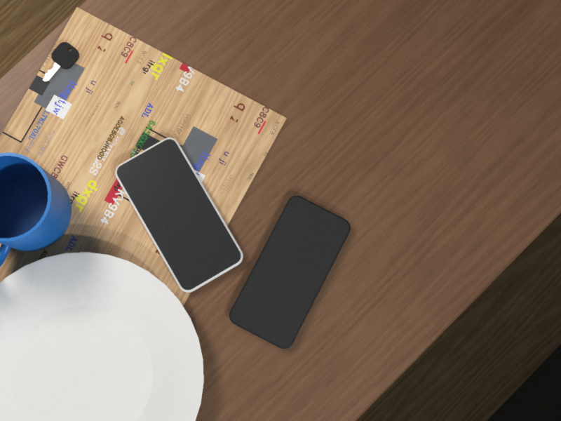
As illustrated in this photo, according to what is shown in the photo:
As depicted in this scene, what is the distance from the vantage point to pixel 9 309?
3.249 feet

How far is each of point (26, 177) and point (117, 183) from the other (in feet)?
0.306

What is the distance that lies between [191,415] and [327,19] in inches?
17.23

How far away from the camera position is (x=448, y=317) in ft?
3.317

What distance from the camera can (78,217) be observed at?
101.8 cm

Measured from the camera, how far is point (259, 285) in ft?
3.296

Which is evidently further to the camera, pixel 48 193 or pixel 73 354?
pixel 73 354

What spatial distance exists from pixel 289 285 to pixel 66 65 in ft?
1.083

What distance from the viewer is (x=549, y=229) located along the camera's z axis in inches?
69.51

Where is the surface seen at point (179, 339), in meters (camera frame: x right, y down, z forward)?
(-0.101, 0.129, 0.986)

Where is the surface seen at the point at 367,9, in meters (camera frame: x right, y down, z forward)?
(0.094, -0.216, 1.055)

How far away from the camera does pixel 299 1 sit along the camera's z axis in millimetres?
1055

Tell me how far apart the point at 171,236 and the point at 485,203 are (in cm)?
32.9

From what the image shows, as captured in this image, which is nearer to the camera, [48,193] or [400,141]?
[48,193]

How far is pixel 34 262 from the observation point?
988 mm

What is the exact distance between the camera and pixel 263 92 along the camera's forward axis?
1041 millimetres

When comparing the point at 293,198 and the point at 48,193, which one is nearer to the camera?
the point at 48,193
